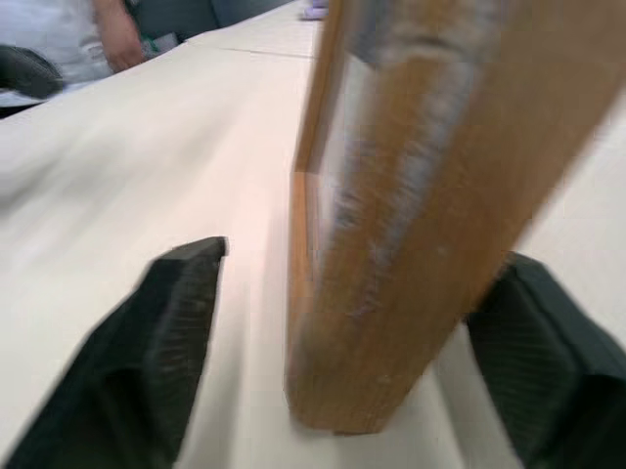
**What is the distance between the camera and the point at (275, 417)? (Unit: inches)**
4.0 in

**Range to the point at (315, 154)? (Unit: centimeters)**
16.1 cm

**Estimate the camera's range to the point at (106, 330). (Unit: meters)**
0.063 m

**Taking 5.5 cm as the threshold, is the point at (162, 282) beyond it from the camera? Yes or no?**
yes

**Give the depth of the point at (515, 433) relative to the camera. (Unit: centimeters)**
6.7 cm

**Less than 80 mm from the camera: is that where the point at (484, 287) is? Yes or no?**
yes

